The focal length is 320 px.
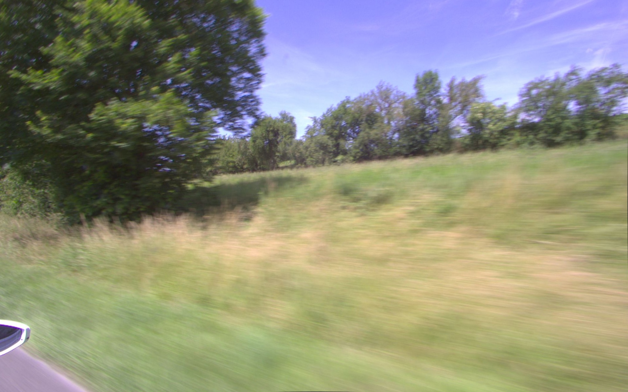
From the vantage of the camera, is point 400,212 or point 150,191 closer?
point 400,212

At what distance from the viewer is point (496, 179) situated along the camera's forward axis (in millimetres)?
8001

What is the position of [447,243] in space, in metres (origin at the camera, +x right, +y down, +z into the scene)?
(2.28, 0.69, 5.50)

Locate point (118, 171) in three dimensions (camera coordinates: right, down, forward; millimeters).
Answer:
(-6725, -987, 11020)

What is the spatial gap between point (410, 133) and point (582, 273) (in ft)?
83.0

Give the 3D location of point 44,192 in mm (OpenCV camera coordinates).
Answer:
(-13238, -441, 15741)

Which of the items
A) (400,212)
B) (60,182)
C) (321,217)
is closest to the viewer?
(400,212)

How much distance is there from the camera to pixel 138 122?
7.89 m

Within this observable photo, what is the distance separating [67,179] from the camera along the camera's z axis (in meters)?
14.4

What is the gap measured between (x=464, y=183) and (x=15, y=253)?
13.4 metres

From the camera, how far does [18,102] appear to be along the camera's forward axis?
840 cm

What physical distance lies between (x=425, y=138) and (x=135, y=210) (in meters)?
23.8

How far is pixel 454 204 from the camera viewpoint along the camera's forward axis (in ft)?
22.8

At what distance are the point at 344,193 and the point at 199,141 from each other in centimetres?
464

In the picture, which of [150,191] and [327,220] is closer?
[327,220]

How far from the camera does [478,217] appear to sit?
6820 mm

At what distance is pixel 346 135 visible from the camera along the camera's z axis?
3374 centimetres

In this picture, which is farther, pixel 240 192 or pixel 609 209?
pixel 240 192

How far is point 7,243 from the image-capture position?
423 inches

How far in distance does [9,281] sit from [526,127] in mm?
28740

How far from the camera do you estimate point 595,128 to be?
20.5 m

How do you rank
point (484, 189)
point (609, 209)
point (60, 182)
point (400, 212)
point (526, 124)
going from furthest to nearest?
1. point (526, 124)
2. point (60, 182)
3. point (400, 212)
4. point (484, 189)
5. point (609, 209)

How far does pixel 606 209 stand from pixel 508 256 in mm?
2049
